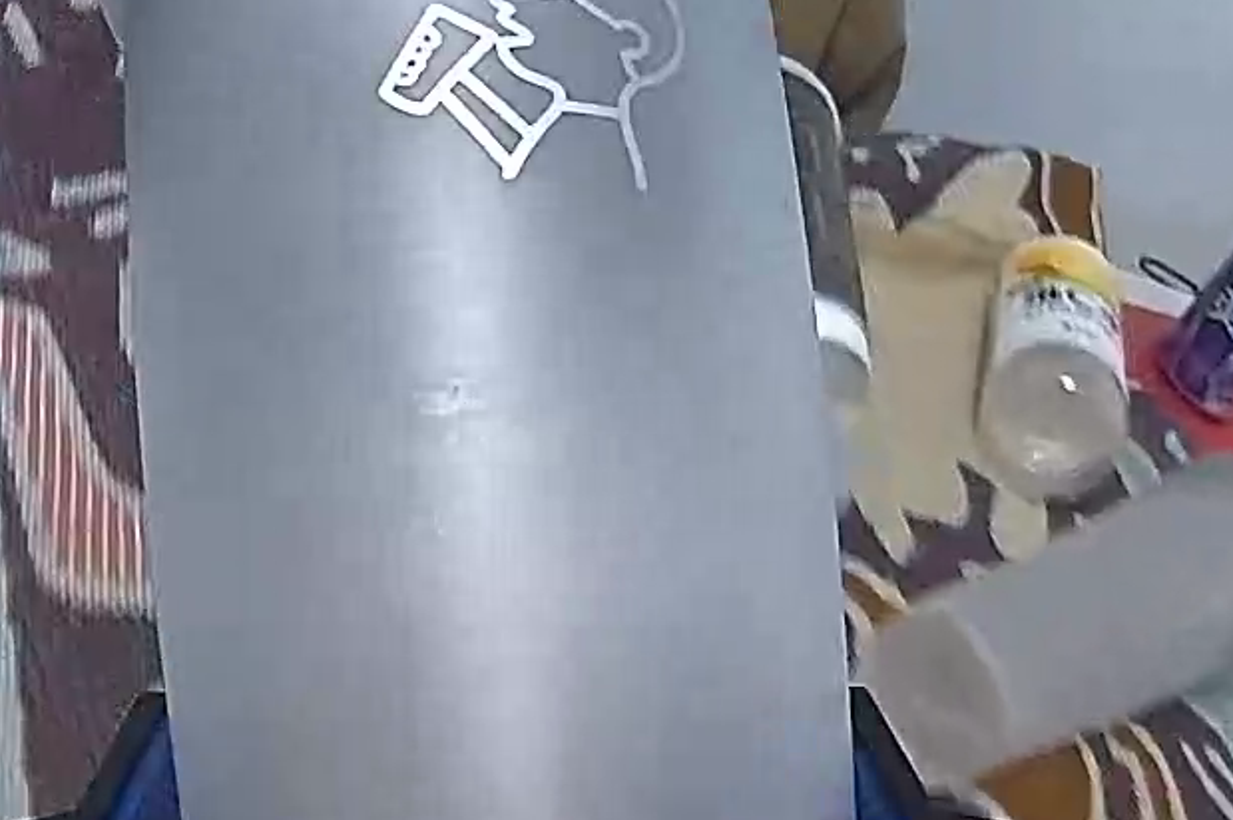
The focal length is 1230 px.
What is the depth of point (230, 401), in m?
0.101
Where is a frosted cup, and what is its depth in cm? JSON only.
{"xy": [491, 524], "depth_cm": 9.4}
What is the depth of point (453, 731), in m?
0.091
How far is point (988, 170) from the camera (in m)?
0.580
